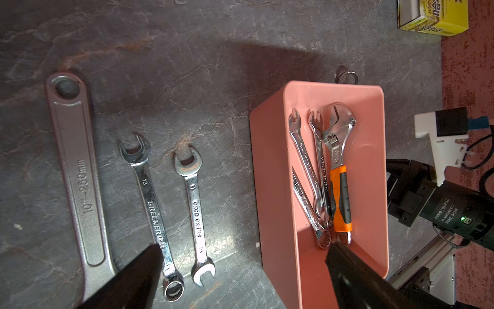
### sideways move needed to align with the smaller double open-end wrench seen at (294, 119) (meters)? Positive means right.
0.072

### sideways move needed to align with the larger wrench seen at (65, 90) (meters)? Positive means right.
-0.156

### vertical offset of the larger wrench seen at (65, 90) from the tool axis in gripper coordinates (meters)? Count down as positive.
-0.066

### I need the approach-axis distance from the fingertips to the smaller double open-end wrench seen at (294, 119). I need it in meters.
0.184

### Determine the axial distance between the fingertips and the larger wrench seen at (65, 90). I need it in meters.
0.095

